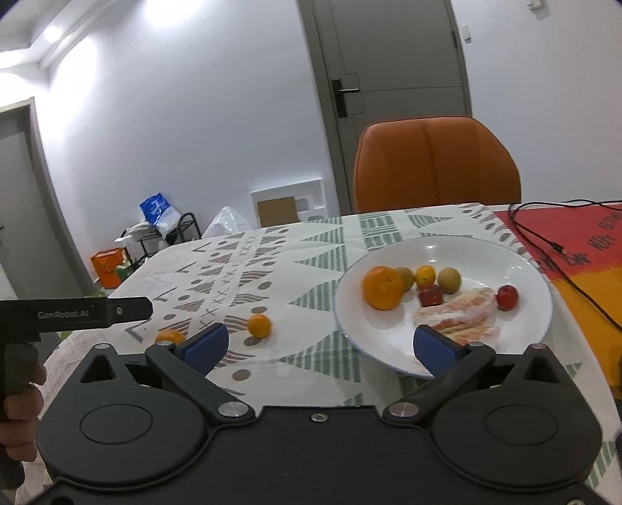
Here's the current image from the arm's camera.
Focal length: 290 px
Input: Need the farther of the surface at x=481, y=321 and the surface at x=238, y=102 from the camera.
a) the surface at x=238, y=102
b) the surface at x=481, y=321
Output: a) the surface at x=238, y=102
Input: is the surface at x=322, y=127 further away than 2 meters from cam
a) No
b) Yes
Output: a) No
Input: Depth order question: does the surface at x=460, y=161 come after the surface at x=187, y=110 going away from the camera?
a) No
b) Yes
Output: a) No
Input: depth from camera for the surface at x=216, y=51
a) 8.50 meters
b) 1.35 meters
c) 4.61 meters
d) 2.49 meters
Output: b) 1.35 meters
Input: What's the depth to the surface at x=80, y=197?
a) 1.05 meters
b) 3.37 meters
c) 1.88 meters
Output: c) 1.88 meters
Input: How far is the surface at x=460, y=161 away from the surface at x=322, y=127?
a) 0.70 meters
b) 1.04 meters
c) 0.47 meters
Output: b) 1.04 meters
